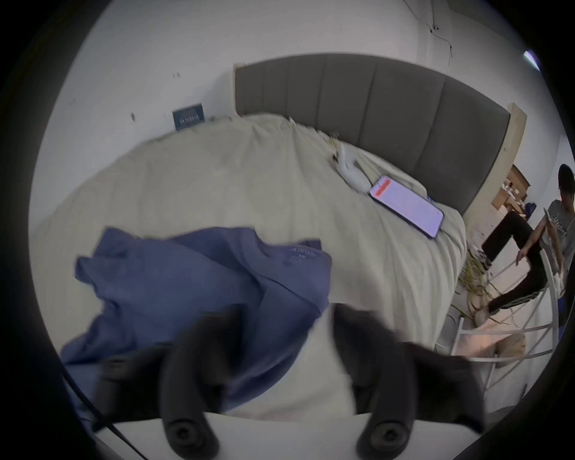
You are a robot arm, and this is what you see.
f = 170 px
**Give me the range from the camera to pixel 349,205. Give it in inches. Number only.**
10.9

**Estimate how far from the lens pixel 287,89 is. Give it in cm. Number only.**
46.0

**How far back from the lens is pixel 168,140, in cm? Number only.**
52.0

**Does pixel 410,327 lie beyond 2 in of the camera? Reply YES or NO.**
YES

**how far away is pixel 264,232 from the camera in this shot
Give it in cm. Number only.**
23.2

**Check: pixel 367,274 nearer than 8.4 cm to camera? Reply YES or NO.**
NO

